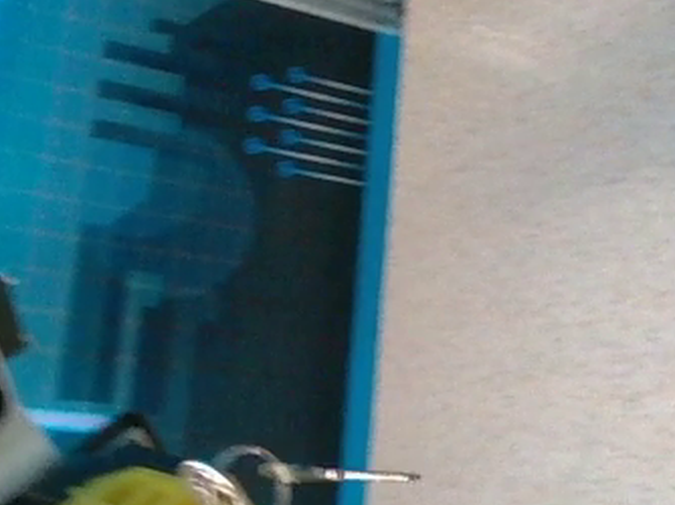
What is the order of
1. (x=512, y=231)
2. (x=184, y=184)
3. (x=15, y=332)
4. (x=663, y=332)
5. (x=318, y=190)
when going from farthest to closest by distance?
1. (x=318, y=190)
2. (x=184, y=184)
3. (x=512, y=231)
4. (x=663, y=332)
5. (x=15, y=332)

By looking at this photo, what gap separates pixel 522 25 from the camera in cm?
64.9

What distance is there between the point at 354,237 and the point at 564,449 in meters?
0.427

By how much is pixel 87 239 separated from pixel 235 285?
158 millimetres

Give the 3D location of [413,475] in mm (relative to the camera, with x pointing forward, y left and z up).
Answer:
(669, -64, -190)

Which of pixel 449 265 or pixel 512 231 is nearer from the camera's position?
pixel 512 231

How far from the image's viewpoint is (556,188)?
57.4 cm

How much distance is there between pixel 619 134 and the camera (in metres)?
0.523

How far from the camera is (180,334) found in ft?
2.636

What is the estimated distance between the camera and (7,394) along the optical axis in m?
0.206

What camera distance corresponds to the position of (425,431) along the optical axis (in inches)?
26.95

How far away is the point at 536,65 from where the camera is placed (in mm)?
621

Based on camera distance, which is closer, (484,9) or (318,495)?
(484,9)

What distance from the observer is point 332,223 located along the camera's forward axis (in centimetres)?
88.9

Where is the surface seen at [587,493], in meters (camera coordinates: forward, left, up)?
(0.495, -0.156, -0.151)

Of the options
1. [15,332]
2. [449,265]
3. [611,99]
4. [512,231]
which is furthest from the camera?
[449,265]

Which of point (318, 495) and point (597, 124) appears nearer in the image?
point (597, 124)

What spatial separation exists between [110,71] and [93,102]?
3.8 cm

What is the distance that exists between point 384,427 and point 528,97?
1.086ft

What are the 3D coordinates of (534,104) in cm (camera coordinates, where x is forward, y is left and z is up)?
(61.5, -15.1, 11.4)

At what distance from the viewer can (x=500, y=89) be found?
66.5 cm

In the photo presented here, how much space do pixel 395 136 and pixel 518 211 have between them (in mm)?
259

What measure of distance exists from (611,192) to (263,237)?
423 mm
